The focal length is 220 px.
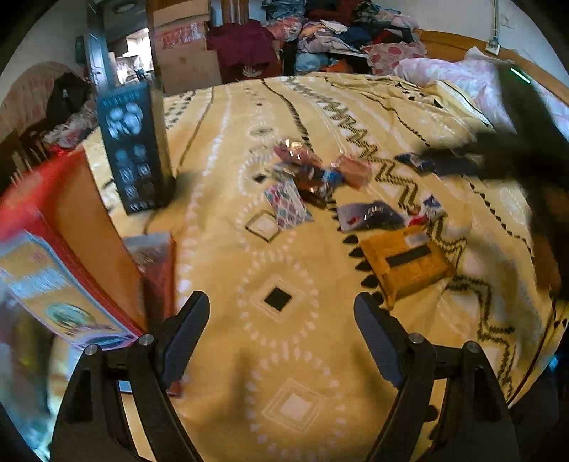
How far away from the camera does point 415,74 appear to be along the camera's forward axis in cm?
56.4

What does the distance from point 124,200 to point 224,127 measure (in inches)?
12.00

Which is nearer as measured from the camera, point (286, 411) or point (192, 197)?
point (286, 411)

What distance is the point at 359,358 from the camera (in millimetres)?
145

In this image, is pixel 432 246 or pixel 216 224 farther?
pixel 216 224

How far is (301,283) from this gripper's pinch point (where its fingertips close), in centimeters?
6.8

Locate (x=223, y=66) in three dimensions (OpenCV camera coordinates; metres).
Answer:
(-0.406, -1.153, 1.109)

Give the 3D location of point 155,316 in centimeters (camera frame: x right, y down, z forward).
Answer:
(-11.1, 6.9, 15.7)

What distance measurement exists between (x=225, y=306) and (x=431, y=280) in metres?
0.198

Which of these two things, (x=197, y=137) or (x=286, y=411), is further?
(x=197, y=137)

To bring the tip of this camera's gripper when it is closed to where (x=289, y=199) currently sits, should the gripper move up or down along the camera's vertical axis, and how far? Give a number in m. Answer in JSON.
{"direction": "up", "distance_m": 0.081}

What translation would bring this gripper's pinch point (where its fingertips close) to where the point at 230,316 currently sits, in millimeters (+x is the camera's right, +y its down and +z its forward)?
(-45, 33, 44)

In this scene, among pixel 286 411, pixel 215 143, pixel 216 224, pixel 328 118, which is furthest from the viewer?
pixel 328 118

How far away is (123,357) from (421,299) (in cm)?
22.8

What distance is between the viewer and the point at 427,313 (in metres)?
0.163

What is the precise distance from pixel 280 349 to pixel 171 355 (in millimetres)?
106

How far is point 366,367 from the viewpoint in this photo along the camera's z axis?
13.9 cm

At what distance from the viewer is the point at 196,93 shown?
2.655 feet

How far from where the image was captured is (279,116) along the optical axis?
0.497m

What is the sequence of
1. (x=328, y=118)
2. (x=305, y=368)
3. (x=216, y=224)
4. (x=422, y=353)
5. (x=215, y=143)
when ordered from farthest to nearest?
(x=328, y=118)
(x=215, y=143)
(x=216, y=224)
(x=305, y=368)
(x=422, y=353)

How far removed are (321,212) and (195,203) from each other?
0.163 meters

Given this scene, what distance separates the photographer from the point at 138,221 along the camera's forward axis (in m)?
0.249

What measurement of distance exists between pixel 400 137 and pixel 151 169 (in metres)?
0.512

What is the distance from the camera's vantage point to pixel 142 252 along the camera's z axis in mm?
203

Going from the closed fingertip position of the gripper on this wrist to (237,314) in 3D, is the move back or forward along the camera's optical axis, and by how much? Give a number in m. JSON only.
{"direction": "forward", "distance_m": 0.045}

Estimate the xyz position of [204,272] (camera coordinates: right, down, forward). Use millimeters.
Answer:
(-77, 35, 202)

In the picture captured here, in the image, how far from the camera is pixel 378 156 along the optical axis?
1.202ft
